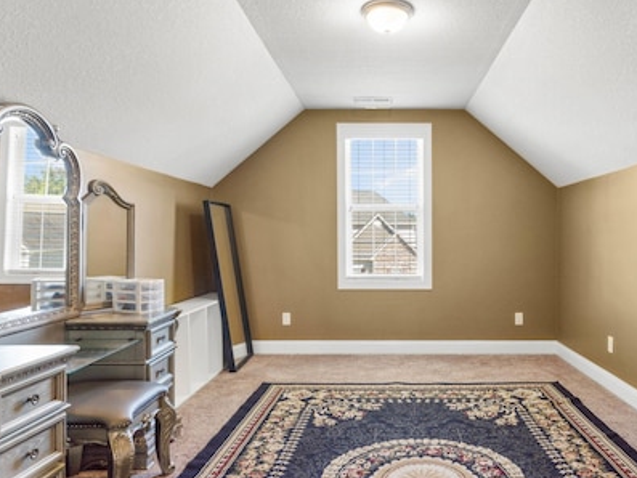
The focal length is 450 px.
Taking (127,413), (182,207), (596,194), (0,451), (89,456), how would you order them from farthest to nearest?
(182,207)
(596,194)
(89,456)
(127,413)
(0,451)

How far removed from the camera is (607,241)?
11.0 ft

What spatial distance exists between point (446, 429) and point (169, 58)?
2.70 metres

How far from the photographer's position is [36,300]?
2.46m

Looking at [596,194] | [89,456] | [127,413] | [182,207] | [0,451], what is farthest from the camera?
[182,207]

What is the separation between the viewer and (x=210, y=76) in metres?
3.01

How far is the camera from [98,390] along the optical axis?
2.28 meters

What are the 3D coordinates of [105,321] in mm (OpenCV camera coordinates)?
(-1083, 434, 2555)

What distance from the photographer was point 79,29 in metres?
2.08

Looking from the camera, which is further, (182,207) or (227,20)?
(182,207)

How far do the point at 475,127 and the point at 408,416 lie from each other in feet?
9.54

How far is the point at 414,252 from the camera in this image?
4.59 meters

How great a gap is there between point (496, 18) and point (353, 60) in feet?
3.55

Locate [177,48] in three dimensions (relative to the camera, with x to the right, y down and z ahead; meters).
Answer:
(-0.72, -1.01, 2.56)

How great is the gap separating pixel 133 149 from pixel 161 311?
1.12 metres

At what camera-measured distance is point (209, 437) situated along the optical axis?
2.88 m

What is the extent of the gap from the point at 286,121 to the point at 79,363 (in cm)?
307

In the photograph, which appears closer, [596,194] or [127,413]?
[127,413]

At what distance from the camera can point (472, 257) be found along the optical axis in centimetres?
441

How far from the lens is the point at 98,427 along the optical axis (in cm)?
207

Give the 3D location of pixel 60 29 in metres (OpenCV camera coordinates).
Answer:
(-1.02, -0.84, 2.02)

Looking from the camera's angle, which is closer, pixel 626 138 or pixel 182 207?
pixel 626 138

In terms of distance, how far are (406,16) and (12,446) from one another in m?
2.58
